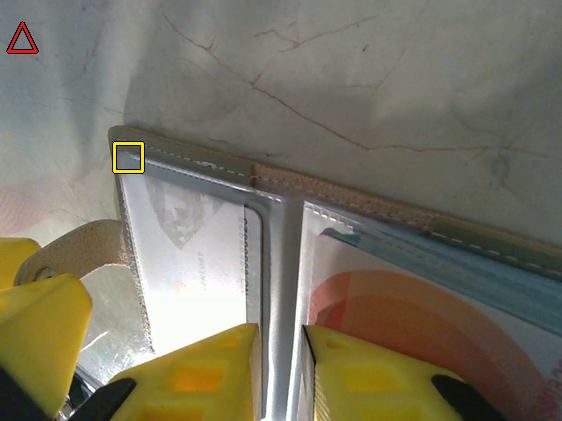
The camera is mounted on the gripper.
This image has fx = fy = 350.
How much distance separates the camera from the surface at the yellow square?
Measured from the camera, the surface at the yellow square is 107 millimetres away.
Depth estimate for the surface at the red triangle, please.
The distance from the camera to the surface at the red triangle is 126 millimetres.
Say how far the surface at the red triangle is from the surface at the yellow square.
The distance separating the surface at the red triangle and the surface at the yellow square is roughly 69 millimetres.
